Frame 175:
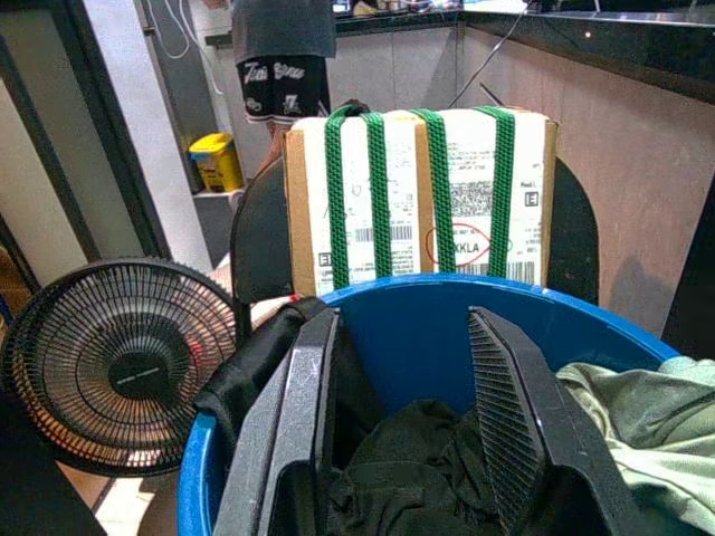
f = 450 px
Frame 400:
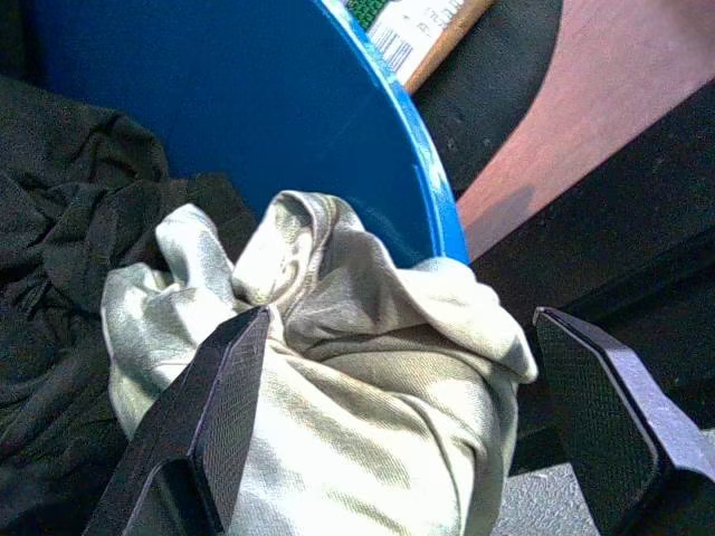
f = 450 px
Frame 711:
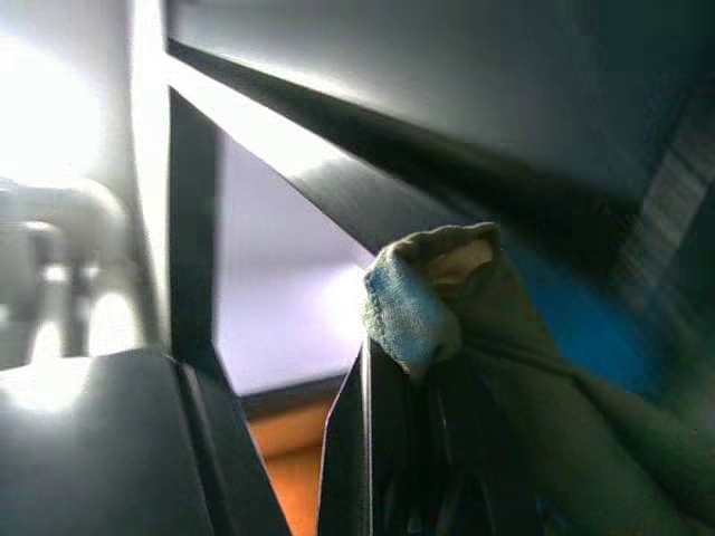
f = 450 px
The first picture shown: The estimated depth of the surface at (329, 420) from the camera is 7.8 centimetres.
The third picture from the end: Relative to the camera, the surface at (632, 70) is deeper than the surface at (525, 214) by 12.5 centimetres.
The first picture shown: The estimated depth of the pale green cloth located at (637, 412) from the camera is 27.2 centimetres.
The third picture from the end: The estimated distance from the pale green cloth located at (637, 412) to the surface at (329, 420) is 26.8 centimetres.
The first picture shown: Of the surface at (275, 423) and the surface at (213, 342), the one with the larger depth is the surface at (213, 342).
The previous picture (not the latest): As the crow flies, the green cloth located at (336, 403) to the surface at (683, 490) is 7.1 centimetres.
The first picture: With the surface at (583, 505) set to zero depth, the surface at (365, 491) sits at 23.7 centimetres.
